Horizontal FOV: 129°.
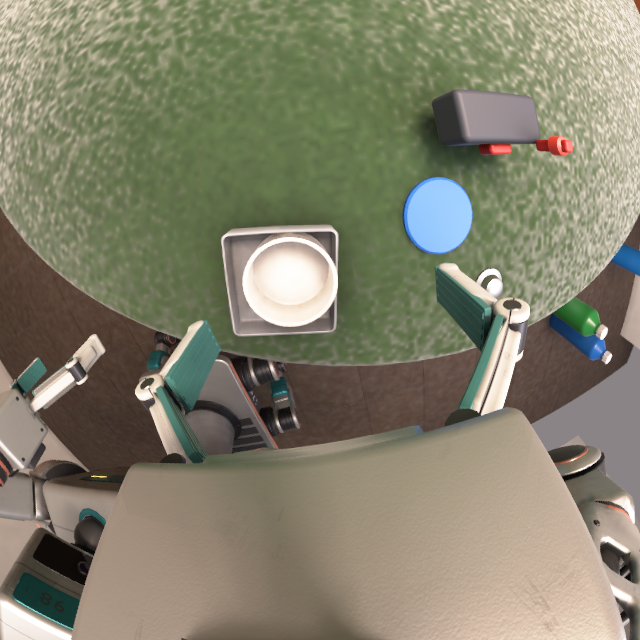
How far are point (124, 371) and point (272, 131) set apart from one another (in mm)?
1558

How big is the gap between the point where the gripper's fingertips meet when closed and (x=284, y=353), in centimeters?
25.4

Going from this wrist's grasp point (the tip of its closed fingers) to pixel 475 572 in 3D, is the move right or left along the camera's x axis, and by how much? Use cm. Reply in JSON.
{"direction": "right", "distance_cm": 2.1}

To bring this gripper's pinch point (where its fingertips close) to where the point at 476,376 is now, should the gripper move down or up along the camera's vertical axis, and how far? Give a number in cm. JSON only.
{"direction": "down", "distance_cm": 2.4}

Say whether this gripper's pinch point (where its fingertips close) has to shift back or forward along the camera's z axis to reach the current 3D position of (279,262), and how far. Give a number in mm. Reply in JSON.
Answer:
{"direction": "forward", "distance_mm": 172}

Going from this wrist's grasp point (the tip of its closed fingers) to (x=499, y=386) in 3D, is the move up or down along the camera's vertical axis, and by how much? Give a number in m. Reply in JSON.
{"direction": "down", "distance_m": 0.028}

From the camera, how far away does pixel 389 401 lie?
1.565 m

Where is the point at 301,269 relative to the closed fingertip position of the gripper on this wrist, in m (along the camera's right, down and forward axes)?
(-0.024, -0.056, 0.179)

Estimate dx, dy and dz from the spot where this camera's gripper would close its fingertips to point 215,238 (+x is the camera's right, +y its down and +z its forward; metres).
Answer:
(-0.130, -0.095, 0.156)

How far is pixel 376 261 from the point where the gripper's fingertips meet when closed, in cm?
21.5

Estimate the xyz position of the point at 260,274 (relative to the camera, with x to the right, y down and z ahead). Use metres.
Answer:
(-0.075, -0.057, 0.349)

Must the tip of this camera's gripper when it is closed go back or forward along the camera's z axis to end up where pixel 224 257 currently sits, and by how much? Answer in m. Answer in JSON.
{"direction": "forward", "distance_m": 0.131}

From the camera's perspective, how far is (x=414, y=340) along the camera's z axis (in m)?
0.426

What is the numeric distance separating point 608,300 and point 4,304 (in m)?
4.347

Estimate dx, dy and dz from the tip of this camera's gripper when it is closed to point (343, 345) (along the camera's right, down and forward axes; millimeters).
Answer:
(34, 44, 245)

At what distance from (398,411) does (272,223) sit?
5.068 ft

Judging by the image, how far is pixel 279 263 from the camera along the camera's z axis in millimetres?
345

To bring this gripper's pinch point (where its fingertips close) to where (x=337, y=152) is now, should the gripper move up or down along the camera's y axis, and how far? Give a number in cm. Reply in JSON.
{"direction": "up", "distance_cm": 18.9}

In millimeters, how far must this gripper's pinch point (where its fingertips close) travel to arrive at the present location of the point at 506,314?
105

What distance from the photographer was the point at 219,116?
258 mm
